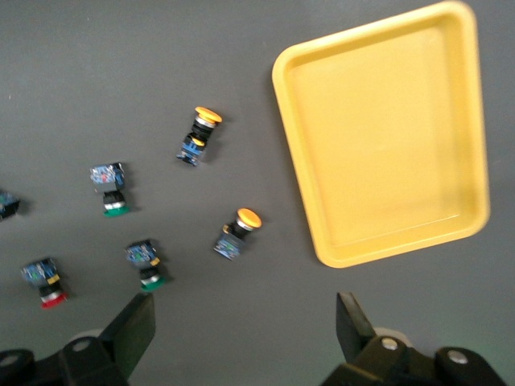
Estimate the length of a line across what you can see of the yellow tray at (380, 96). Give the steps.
Real size ≈ 32.9 cm
Edge pixels: (367, 25), (423, 247)
Size in the image = sqrt((423 - 367)^2 + (247 - 25)^2) = 229 px
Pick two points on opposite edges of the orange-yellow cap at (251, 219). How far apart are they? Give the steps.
Real size ≈ 4.0 cm
Edge pixels: (239, 210), (260, 226)
Size in the image = sqrt((260 - 239)^2 + (226 - 210)^2) = 26 px
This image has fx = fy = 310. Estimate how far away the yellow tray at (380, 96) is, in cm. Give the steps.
Depth = focal length * real size / size in the image = 310 * 32.9 / 229 = 44.5 cm
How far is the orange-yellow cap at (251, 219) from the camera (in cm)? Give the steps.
Depth = focal length * real size / size in the image = 310 * 4.0 / 26 = 47.7 cm
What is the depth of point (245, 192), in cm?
48.7
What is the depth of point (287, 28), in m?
0.419
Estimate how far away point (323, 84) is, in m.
0.437
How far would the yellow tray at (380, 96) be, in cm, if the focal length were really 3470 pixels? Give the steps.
Depth = focal length * real size / size in the image = 3470 * 32.9 / 229 = 498.5 cm
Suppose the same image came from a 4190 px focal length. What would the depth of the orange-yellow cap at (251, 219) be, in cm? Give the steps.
Depth = focal length * real size / size in the image = 4190 * 4.0 / 26 = 644.6 cm
